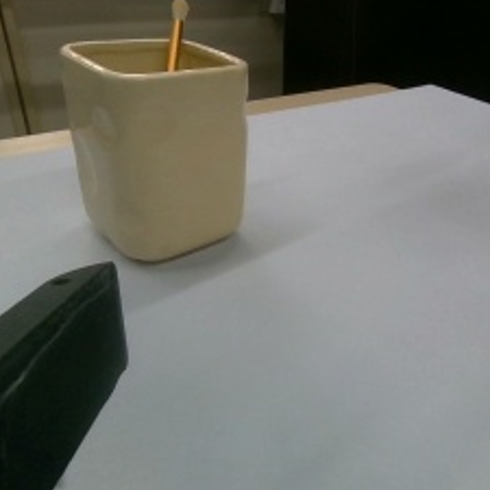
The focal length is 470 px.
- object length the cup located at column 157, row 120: 137 mm
